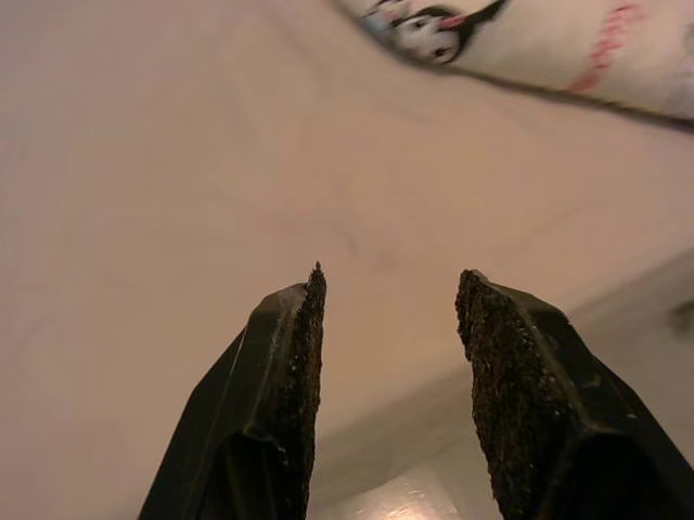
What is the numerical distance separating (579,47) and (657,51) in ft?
0.272

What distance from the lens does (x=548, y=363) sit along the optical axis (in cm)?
6.6

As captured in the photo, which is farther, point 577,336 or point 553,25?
point 553,25

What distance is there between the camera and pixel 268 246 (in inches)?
16.27

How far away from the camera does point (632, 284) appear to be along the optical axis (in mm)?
436

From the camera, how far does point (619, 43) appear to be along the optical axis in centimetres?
49.9

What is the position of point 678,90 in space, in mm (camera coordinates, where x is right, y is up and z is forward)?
(375, 190, 502)

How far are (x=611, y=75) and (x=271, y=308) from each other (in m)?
0.577

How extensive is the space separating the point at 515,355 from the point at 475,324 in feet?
0.080

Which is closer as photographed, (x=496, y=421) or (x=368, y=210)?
(x=496, y=421)

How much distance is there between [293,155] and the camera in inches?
18.77

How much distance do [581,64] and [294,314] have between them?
56.6cm

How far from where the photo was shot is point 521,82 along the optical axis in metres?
0.551

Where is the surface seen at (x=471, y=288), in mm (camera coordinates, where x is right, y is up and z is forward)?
(30, -7, 106)

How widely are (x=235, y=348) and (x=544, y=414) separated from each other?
0.049 m

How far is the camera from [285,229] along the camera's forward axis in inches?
16.75

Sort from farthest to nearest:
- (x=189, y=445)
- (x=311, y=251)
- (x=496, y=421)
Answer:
1. (x=311, y=251)
2. (x=496, y=421)
3. (x=189, y=445)

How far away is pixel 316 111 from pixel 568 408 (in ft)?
1.642

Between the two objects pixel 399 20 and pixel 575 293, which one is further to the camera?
pixel 399 20

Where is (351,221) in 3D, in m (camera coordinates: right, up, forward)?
(0.005, 0.035, 0.436)

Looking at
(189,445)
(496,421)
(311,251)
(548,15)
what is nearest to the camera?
(189,445)

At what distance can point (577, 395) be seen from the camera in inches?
2.42

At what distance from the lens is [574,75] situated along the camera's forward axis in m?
0.520
